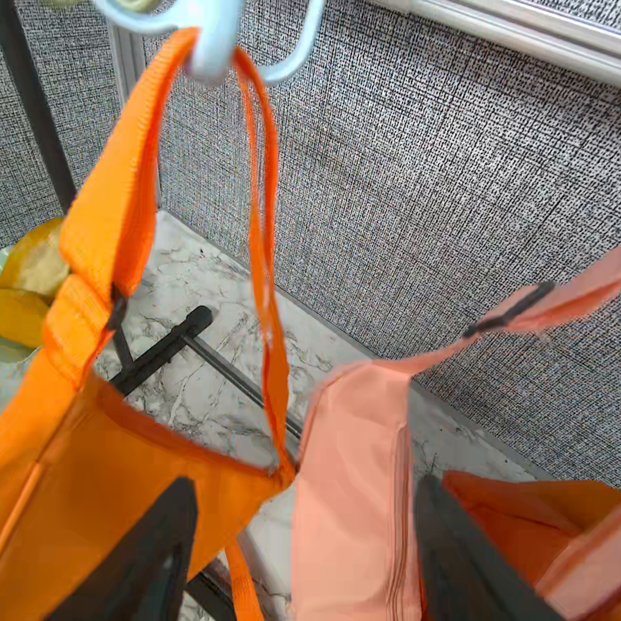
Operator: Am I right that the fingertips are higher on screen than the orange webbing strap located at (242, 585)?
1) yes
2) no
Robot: 1
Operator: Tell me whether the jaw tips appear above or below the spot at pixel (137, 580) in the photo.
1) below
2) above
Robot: 2
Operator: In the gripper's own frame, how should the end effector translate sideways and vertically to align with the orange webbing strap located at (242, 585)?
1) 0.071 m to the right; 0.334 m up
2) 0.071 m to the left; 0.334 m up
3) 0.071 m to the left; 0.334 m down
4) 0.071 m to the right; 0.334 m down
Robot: 3
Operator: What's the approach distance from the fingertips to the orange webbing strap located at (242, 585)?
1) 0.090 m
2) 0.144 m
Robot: 2
